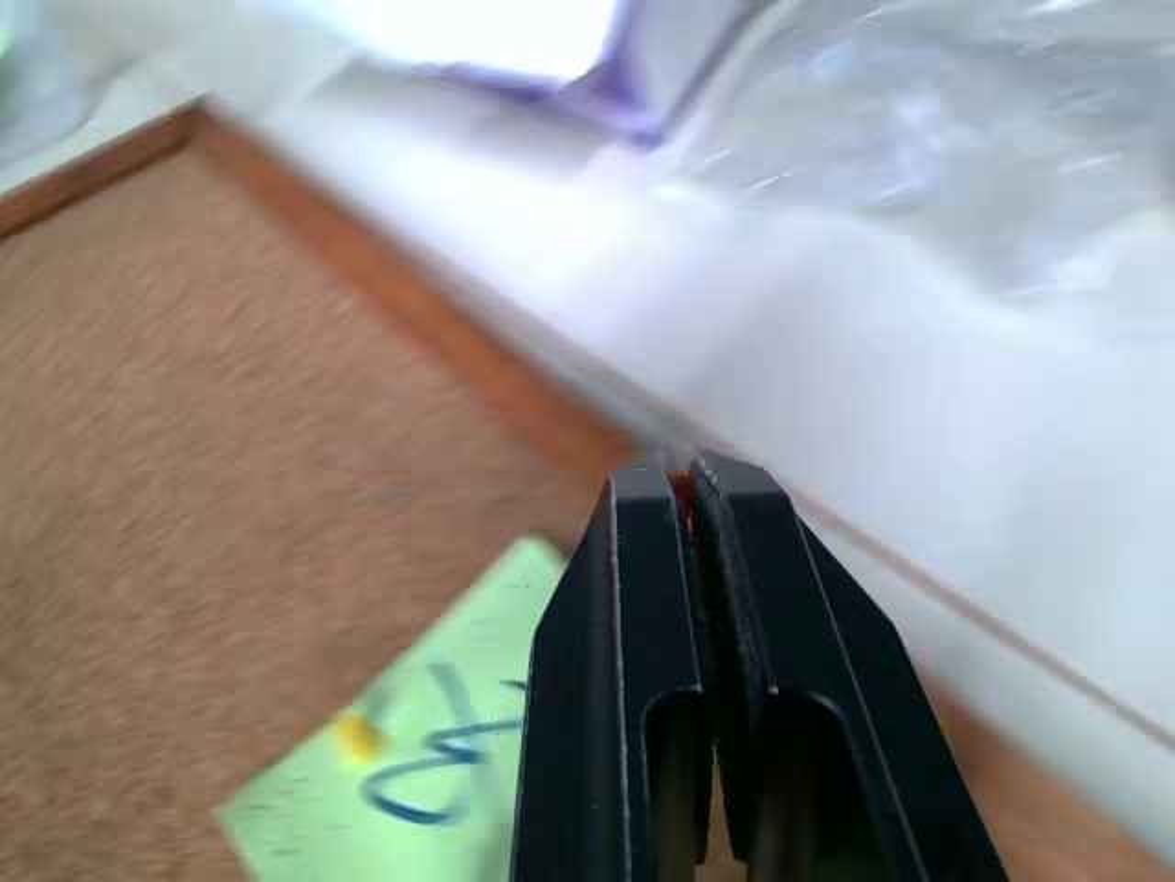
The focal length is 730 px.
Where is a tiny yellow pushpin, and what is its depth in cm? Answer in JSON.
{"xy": [357, 734], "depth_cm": 13.9}
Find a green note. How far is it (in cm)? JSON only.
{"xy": [423, 813], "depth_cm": 13.1}
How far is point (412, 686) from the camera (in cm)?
14.4
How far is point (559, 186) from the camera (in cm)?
23.7
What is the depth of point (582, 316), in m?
0.21
